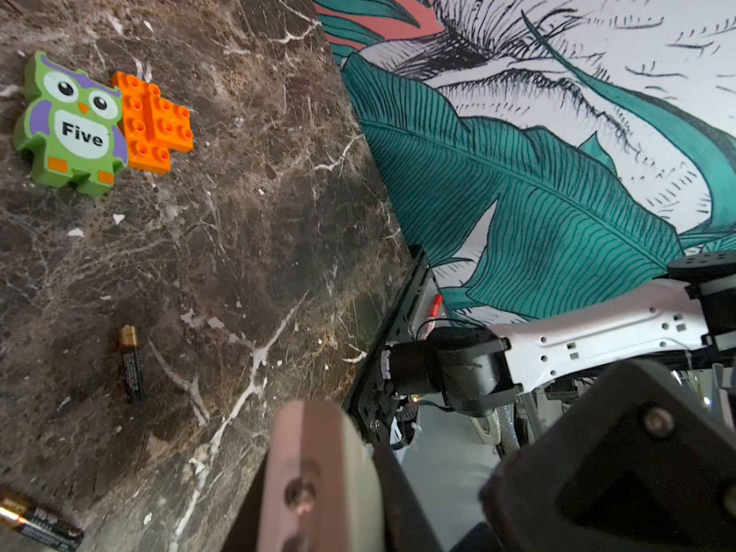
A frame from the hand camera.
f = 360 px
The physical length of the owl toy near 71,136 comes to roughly 7.0 cm.
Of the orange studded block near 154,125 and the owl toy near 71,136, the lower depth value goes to the owl toy.
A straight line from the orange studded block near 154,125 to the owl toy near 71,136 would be 5.8 cm long.
